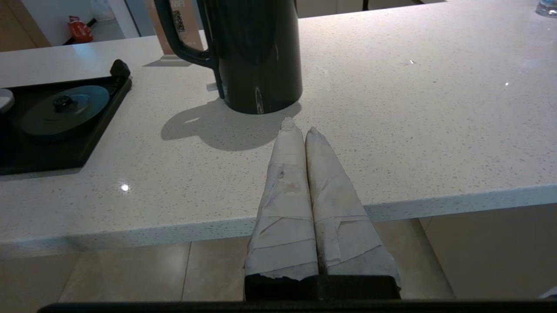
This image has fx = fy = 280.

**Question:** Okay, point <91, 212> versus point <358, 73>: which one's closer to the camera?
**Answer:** That would be point <91, 212>.

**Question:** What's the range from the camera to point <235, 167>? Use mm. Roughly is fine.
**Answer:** It's about 369 mm away.

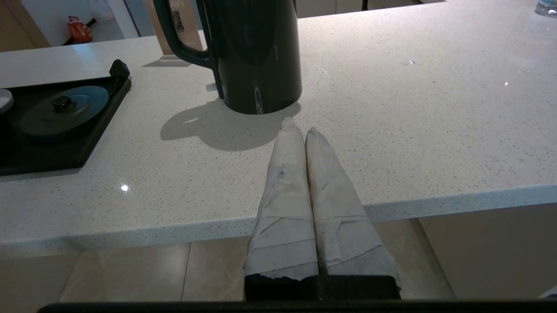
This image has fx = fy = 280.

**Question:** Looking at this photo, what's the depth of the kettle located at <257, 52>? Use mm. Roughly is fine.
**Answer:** Roughly 381 mm from the viewpoint.

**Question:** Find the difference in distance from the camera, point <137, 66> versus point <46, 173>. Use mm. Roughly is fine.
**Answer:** 215 mm.

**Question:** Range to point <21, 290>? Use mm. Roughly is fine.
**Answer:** Estimated at 939 mm.

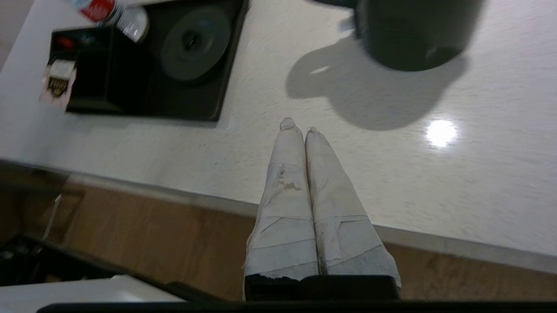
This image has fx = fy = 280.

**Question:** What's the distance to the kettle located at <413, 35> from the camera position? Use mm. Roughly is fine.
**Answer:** That's 278 mm.

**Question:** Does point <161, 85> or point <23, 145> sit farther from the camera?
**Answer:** I'd go with point <23, 145>.

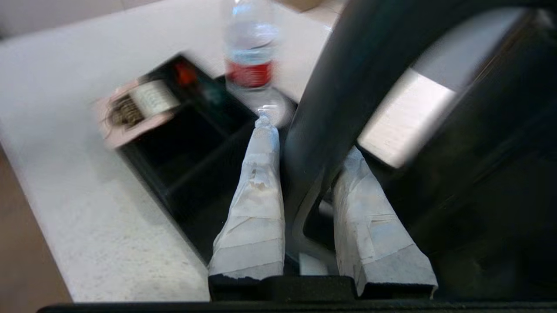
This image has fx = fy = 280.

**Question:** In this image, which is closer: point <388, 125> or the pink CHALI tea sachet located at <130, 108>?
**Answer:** I'd say the pink CHALI tea sachet located at <130, 108>.

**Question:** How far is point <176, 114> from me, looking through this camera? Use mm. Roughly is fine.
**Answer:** Close to 302 mm.

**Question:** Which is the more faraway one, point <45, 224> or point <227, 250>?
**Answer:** Point <45, 224> is more distant.

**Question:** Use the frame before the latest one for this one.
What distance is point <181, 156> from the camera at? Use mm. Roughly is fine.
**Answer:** About 440 mm from the camera.

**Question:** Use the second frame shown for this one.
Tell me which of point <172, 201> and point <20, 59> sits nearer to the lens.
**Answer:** point <172, 201>

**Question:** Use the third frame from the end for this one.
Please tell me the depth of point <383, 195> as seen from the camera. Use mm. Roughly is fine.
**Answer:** About 320 mm.

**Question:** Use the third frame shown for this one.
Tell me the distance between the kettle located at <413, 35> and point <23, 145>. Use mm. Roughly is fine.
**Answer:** Roughly 789 mm.

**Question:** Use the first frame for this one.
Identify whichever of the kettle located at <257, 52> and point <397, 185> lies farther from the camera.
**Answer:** The kettle located at <257, 52>, by depth.

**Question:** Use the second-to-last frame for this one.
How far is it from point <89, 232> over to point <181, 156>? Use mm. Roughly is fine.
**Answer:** Just about 1476 mm.

